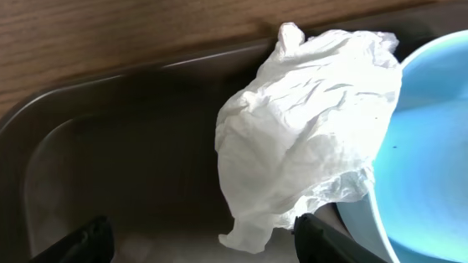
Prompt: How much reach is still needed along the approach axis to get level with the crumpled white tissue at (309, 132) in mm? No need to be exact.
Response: 16 mm

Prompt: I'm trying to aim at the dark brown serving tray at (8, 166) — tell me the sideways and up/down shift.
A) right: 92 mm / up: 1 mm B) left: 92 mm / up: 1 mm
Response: B

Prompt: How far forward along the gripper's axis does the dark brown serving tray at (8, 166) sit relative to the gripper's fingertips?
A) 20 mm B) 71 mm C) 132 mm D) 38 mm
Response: D

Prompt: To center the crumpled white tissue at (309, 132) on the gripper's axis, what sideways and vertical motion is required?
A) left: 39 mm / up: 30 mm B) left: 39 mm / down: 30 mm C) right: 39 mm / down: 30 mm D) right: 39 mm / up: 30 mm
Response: D

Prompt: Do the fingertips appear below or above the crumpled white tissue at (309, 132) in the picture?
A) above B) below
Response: B

